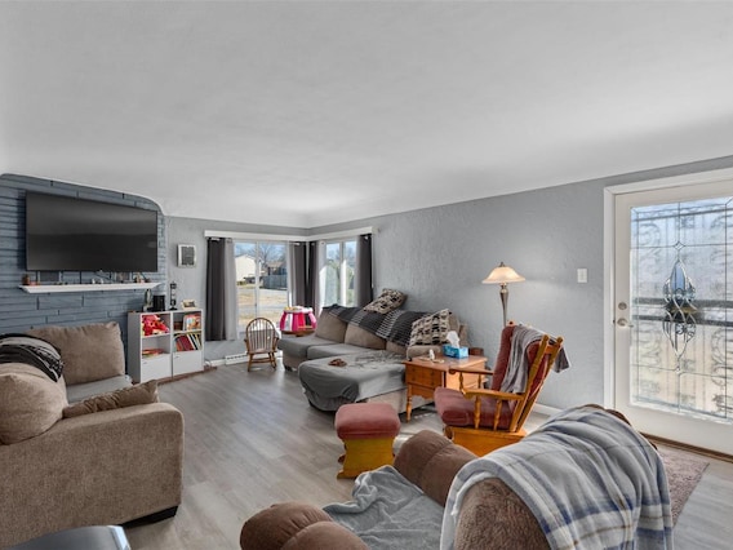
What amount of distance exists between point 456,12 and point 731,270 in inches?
112

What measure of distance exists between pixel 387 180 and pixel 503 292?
1.67 m

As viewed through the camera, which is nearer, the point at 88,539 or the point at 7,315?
the point at 88,539

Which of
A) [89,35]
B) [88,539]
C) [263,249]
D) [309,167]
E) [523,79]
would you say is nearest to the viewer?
[88,539]

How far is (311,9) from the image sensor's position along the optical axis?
1.59 meters

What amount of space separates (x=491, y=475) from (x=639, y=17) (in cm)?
182

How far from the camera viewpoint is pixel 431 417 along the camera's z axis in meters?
3.97

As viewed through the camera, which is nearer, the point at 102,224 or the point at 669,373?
the point at 669,373

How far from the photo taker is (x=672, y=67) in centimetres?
193

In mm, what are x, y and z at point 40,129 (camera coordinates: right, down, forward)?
(-2250, -1004, 2914)

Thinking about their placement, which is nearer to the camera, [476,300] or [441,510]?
[441,510]

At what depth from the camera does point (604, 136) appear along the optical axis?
2873mm

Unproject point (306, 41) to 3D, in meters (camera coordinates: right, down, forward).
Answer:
(-0.26, -1.03, 1.81)

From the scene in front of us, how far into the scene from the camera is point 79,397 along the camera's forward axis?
321cm

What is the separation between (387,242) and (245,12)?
13.7ft

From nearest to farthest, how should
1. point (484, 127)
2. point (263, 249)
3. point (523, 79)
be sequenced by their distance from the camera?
point (523, 79)
point (484, 127)
point (263, 249)

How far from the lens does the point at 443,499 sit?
5.26 feet

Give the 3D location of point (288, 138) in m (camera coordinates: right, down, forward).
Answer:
(-0.58, -1.02, 3.08)

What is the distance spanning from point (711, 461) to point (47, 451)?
4147mm

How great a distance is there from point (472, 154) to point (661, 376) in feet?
7.80

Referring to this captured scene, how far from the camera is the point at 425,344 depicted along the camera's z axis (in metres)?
4.34

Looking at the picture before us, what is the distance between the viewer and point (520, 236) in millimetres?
4115

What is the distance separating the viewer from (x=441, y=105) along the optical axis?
243cm
